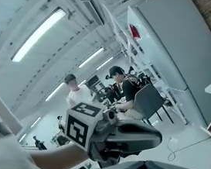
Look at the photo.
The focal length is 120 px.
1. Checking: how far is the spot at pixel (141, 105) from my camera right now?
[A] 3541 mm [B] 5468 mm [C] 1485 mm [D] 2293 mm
C
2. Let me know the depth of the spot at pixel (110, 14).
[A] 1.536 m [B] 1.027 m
A
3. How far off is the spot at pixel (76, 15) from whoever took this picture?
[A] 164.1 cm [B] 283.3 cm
B
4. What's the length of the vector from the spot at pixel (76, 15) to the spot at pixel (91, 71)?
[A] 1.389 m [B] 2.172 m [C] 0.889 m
B
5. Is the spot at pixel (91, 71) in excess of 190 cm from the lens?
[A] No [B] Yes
B
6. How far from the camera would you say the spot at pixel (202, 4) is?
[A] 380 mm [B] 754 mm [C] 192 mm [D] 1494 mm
B
